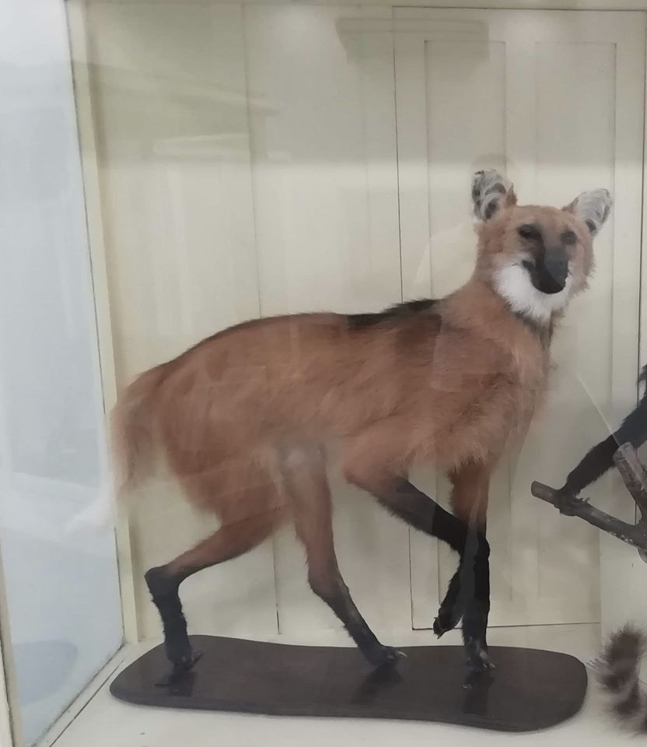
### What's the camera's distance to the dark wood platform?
~225 cm

